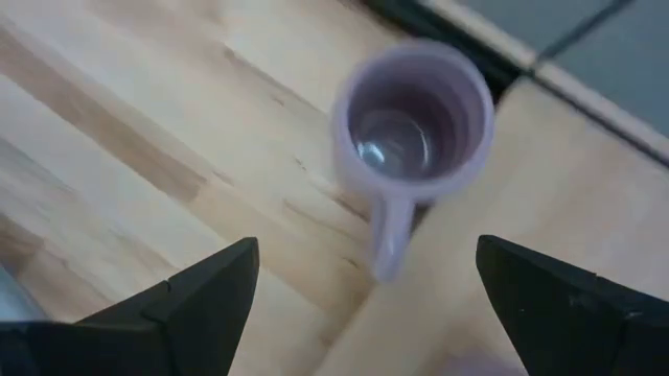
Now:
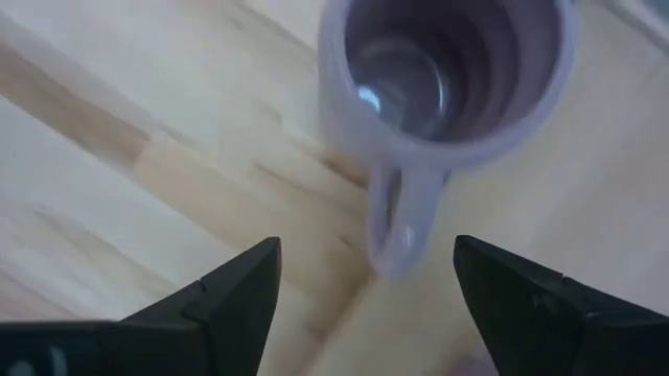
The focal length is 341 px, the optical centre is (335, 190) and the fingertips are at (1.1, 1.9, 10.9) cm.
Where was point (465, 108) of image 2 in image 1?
[443, 155]
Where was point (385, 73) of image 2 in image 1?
[382, 135]
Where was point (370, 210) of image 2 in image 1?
[371, 236]
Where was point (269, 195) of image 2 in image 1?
[294, 227]
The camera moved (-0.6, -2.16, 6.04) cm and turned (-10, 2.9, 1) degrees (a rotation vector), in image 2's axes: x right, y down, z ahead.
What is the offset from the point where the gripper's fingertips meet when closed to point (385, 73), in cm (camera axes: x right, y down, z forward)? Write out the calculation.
Same point in image 1: (382, 135)
Lens distortion: small
With the camera's turn undone = (382, 135) rotated by (10, -2.9, -1) degrees = (365, 71)
Shift in x = 365 - 385 = -20 px
Pixels from centre = 365 - 335 = 30 px
Depth = (focal length × move right - pixels from centre × move ahead) / shift = (341 × (-0.6) - 30 × 6.04) / (-20) = (-204.6 - 181.2) / (-20) = -385.8 / (-20) = 19.3 cm
Right of the camera = (x - centre x) × depth / focal length = (385 - 335) × 19.3 / 341 = 2.8 cm
Down from the camera = (y - centre y) × depth / focal length = (73 - 190) × 19.3 / 341 = -6.6 cm
Offset = (right, down, depth) - fingertips = (2.8, -6.6, 19.3) - (1.1, 1.9, 10.9) = (1.7, -8.5, 8.4) cm
Between the fingers? no
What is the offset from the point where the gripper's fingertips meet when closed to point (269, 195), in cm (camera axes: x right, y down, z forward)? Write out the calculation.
Same point in image 1: (294, 227)
Lens distortion: small
With the camera's turn undone = (294, 227) rotated by (10, -2.9, -1) degrees = (277, 168)
Shift in y = 168 - 195 = -27 px
Pixels from centre = 168 - 190 = -22 px
Depth = (focal length × move down - pixels from centre × move ahead) / shift = (341 × (-2.16) - (-22) × 6.04) / (-27) = (-736.56 - (-132.88)) / (-27) = -603.68 / (-27) = 22.4 cm
Right of the camera = (x - centre x) × depth / focal length = (269 - 335) × 22.4 / 341 = -4.3 cm
Down from the camera = (y - centre y) × depth / focal length = (195 - 190) × 22.4 / 341 = 0.3 cm
Offset = (right, down, depth) - fingertips = (-4.3, 0.3, 22.4) - (1.1, 1.9, 10.9) = (-5.4, -1.6, 11.5) cm
Between the fingers? no
